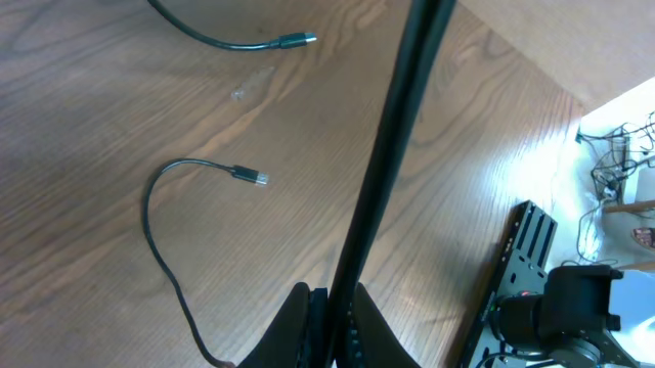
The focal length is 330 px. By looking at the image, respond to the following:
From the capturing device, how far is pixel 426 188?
0.489 m

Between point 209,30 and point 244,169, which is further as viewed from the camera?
point 209,30

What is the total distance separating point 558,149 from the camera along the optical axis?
2.060 feet

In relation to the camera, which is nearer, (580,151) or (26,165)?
(26,165)

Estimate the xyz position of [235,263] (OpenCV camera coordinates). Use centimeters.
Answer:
(-10.3, 8.7, 36.4)

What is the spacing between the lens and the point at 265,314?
1.164 ft

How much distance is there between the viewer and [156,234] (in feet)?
1.145

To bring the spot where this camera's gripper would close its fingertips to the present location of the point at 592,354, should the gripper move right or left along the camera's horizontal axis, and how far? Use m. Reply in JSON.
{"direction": "right", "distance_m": 0.243}

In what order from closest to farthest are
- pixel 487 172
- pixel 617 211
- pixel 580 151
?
pixel 487 172
pixel 617 211
pixel 580 151

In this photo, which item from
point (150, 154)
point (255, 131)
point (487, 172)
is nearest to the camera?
point (150, 154)

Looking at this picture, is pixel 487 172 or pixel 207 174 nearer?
pixel 207 174

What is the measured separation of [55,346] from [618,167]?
2.824 m

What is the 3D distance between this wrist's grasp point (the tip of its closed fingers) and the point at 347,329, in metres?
0.016

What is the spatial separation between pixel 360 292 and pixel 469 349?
392 millimetres

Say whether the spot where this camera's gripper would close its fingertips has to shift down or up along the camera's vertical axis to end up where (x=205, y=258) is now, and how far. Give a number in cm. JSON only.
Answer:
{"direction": "down", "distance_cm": 4.6}

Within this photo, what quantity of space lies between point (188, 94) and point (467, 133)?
1.433 ft

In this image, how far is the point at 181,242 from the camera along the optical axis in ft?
1.162

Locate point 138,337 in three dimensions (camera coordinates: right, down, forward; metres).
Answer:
(-0.180, 0.145, 0.311)

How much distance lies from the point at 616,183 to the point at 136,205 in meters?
2.654

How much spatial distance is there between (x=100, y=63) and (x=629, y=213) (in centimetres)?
266.7

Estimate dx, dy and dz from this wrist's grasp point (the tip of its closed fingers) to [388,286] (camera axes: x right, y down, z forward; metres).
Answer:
(0.074, 0.093, 0.317)

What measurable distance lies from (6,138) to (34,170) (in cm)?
4.5

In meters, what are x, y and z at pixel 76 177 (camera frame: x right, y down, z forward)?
(-0.265, -0.007, 0.345)

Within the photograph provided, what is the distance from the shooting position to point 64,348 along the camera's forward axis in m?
0.291

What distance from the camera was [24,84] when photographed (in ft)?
1.189

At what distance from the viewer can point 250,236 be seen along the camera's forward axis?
0.380 metres

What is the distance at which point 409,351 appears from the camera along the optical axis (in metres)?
0.390
